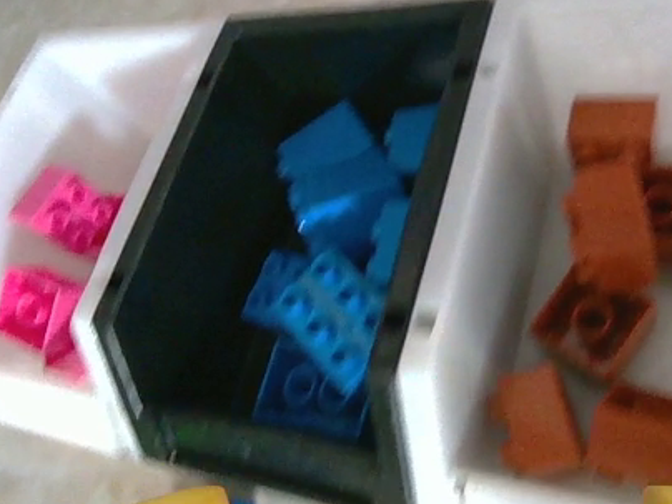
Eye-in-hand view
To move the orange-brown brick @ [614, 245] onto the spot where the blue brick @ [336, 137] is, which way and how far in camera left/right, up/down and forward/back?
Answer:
Left 0.097m, up 0.051m, forward 0.089m
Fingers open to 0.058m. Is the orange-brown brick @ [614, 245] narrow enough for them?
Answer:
Yes
